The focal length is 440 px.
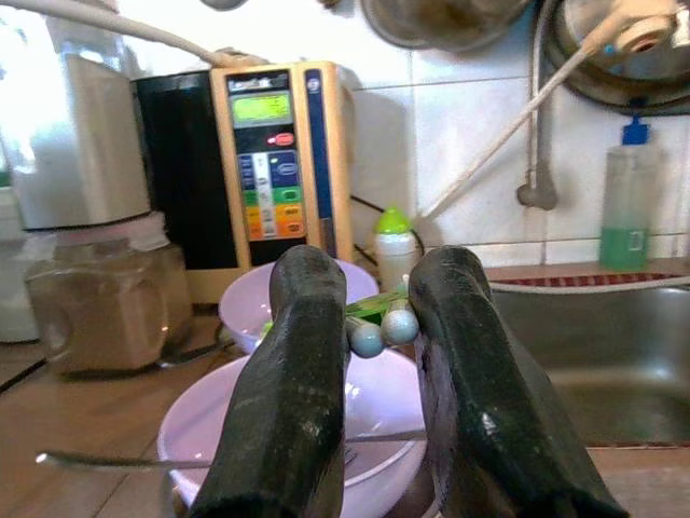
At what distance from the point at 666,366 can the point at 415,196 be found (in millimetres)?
412

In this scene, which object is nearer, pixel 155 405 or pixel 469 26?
pixel 155 405

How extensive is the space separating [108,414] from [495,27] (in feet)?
1.926

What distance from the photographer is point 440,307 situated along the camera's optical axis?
0.252 ft

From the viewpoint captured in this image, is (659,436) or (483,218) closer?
(659,436)

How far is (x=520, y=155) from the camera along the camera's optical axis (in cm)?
63.2

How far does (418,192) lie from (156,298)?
0.400m

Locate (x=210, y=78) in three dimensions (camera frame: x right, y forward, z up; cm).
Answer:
(-14.7, 46.8, 19.6)

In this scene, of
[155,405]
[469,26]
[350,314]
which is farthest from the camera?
[469,26]

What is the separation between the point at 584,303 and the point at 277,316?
60.3 cm

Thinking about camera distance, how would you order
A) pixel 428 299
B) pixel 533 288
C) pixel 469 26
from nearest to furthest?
pixel 428 299 → pixel 469 26 → pixel 533 288

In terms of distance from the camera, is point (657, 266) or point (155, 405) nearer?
point (155, 405)

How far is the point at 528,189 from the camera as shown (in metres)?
0.614

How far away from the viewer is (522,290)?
1.915ft

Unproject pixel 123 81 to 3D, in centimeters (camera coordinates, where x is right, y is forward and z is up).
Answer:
(-21.3, 41.2, 17.0)

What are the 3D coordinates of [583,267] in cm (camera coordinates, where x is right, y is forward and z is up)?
(35.5, 64.3, -1.2)

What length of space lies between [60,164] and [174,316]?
17.3cm

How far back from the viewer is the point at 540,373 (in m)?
0.065

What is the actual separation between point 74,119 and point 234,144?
162 mm

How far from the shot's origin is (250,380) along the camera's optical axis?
0.065m

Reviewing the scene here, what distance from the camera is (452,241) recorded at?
2.188 ft

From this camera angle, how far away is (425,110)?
0.627m

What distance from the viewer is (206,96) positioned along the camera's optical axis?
47.5 centimetres
